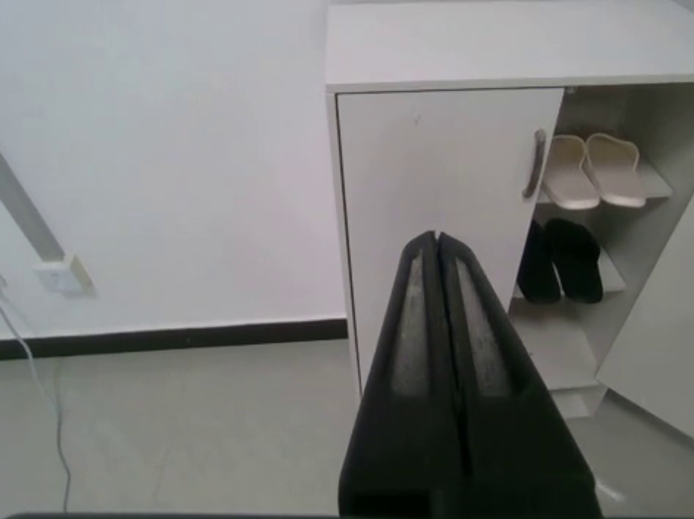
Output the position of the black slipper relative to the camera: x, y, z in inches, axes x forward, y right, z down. 41.2, 15.3, -2.2
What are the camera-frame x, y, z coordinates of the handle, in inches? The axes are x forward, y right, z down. 24.2, 7.4, -7.1
